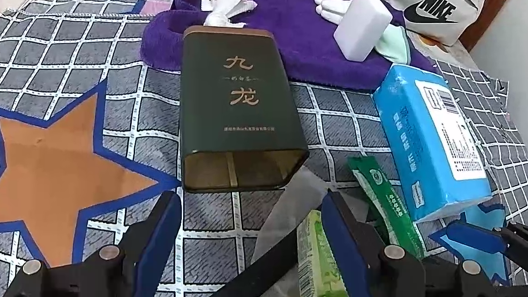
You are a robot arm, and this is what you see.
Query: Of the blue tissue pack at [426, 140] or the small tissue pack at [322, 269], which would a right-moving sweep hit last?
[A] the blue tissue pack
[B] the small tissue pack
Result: A
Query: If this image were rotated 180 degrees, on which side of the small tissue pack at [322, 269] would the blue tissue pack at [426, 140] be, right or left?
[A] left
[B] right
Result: A
